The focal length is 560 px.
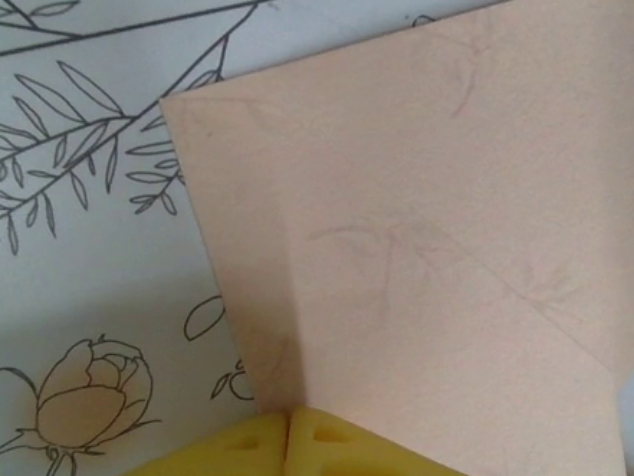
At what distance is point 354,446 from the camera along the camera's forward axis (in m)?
0.077

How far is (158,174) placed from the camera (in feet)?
0.256

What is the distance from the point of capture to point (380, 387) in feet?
0.318

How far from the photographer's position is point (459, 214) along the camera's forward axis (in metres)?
0.094

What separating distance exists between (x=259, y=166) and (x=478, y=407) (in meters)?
0.059

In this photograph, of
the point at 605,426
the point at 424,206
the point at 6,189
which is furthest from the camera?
the point at 605,426

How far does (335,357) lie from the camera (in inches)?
3.68

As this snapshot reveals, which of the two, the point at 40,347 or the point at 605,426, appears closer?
the point at 40,347

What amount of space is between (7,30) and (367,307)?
0.066 meters

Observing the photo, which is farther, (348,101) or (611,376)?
(611,376)

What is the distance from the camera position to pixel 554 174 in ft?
0.326

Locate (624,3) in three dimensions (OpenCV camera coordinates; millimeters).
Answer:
(52, -39, 97)

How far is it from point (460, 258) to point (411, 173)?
0.056ft

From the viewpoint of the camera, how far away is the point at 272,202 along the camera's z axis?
0.277ft

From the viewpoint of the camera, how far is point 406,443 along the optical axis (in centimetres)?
10.0

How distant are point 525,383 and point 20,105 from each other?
0.095 meters

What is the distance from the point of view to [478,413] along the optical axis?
10.3cm

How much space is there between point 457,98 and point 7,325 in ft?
0.249

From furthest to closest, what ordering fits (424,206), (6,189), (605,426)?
(605,426) > (424,206) > (6,189)

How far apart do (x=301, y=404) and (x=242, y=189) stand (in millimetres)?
38

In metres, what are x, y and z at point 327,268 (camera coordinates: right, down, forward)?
(0.001, 0.005, 0.090)

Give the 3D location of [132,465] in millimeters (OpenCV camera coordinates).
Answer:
(-29, 36, 87)
